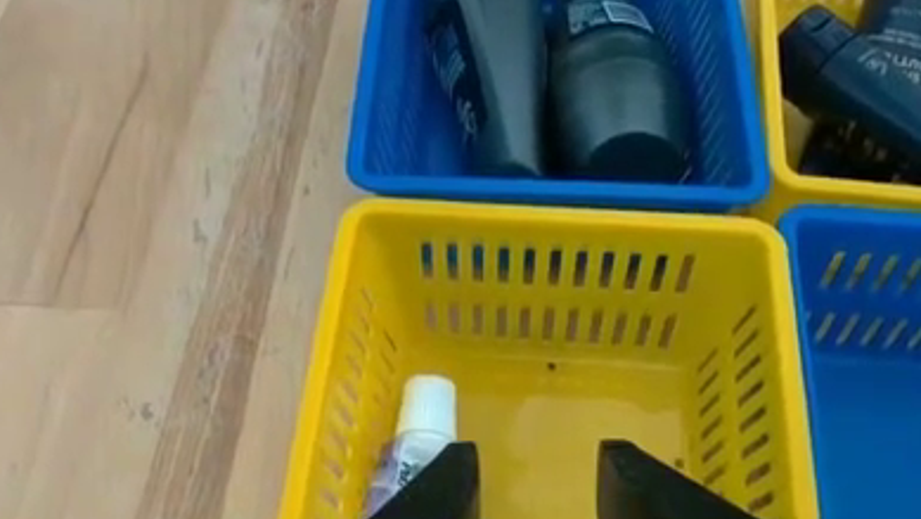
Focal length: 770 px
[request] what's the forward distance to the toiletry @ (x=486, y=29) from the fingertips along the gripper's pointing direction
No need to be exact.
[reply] About 0.17 meters
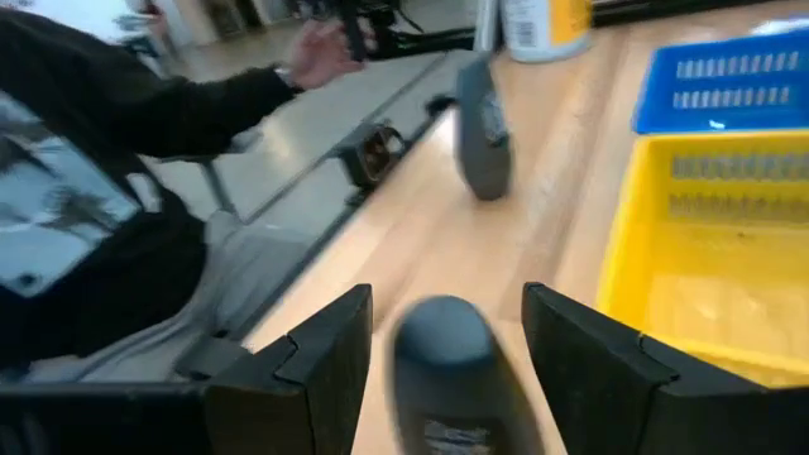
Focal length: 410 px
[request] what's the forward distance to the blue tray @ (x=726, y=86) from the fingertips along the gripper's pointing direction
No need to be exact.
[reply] About 0.25 meters
